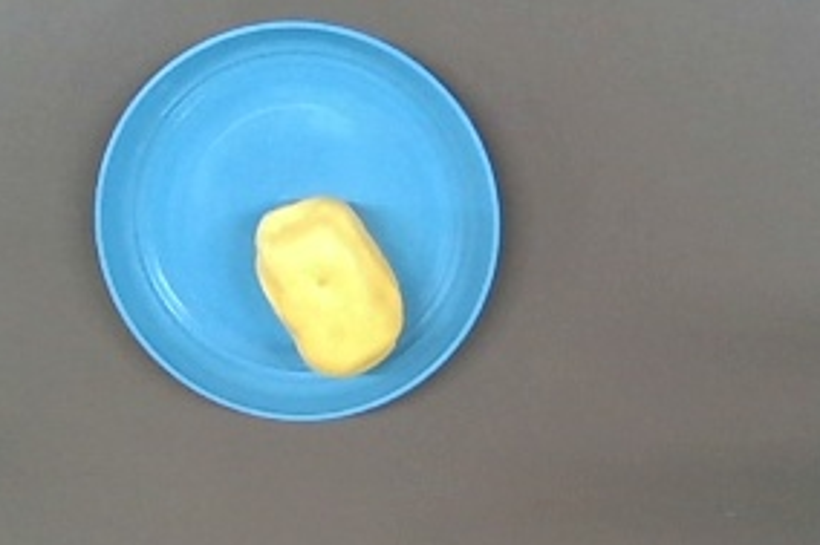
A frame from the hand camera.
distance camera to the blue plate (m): 0.55
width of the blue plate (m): 0.20
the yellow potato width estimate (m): 0.06
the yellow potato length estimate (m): 0.09
